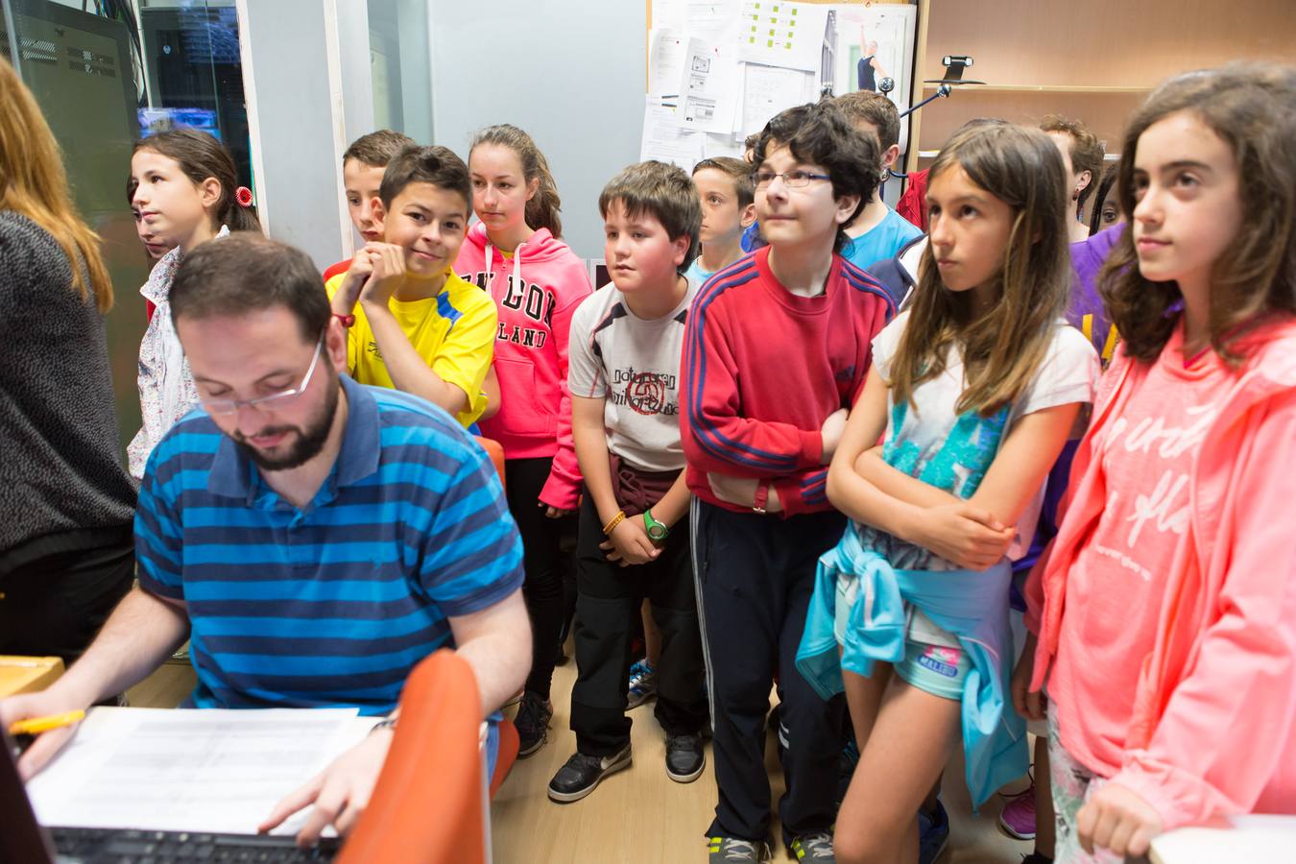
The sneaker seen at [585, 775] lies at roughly 212 cm from the camera.
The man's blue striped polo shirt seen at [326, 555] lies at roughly 127 cm from the camera.
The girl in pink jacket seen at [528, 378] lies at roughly 229 cm from the camera.
